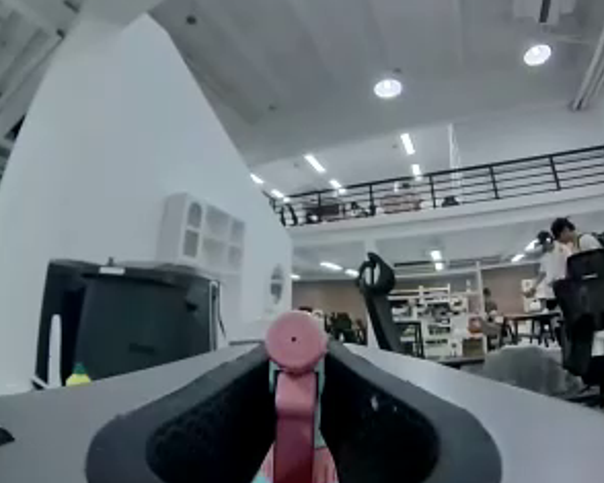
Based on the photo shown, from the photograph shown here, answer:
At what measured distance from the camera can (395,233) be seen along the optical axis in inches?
225.64

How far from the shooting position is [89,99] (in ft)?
4.04

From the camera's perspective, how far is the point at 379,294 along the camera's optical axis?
1.22 m

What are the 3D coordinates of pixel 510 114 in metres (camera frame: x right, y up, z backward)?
(4.233, 2.445, -5.210)

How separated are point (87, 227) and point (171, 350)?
1.22 m

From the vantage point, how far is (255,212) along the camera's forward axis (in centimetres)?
399.0

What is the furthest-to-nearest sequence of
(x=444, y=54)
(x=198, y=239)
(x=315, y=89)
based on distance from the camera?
(x=315, y=89) > (x=444, y=54) > (x=198, y=239)

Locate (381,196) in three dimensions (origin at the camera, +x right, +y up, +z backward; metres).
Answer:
(1.673, 0.931, -6.366)

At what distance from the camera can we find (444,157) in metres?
6.69

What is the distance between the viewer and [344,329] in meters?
6.46

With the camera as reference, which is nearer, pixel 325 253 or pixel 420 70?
pixel 420 70

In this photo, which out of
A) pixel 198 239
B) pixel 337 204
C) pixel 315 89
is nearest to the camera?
pixel 198 239

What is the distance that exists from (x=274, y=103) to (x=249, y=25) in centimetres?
198.9

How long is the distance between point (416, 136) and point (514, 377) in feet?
17.66

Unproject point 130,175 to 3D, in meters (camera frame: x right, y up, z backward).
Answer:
(-1.337, 0.483, -2.182)

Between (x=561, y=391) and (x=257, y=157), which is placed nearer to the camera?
(x=561, y=391)

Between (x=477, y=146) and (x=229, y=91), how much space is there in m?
5.33

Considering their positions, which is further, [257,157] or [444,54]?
[257,157]

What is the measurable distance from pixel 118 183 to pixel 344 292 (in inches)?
227.21

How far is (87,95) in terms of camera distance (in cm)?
122.2

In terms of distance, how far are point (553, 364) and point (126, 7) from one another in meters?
3.88

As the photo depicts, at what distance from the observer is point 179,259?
2.46 meters

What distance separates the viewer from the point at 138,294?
3.723ft
